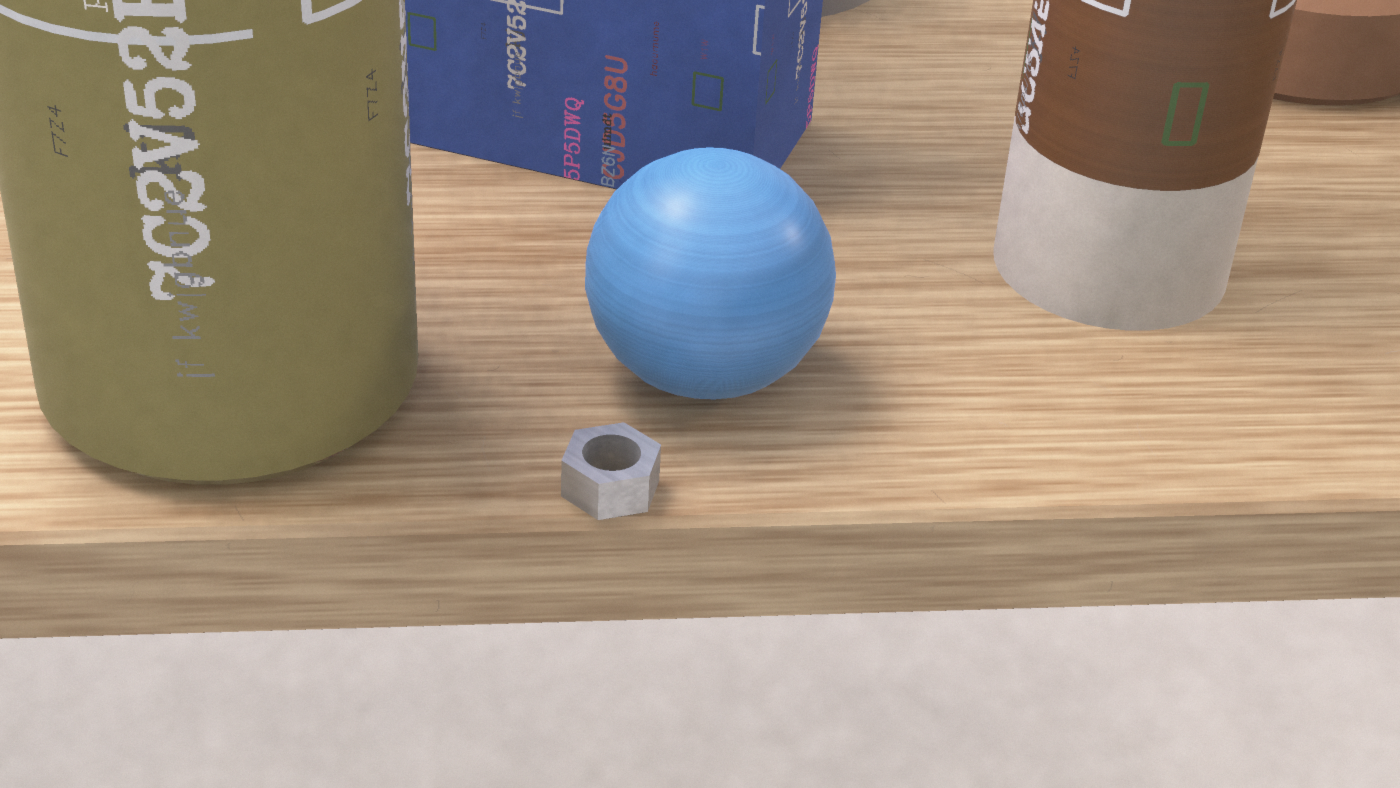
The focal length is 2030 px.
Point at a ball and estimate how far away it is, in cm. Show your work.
Location: (710, 273)
Edges: (585, 273), (835, 273)
Apparent span = 835 - 585 = 250 px
True span: about 5.5 cm
Distance = focal length * true span / apparent span = 2030 * 5.5 / 250 = 44.7 cm
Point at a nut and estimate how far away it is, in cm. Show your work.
Location: (610, 470)
Edges: (561, 471), (659, 471)
Apparent span = 659 - 561 = 98 px
True span: about 2.1 cm
Distance = focal length * true span / apparent span = 2030 * 2.1 / 98 = 43.5 cm
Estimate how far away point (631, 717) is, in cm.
161.2
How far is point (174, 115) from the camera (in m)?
0.375
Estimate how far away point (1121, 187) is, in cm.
47.8
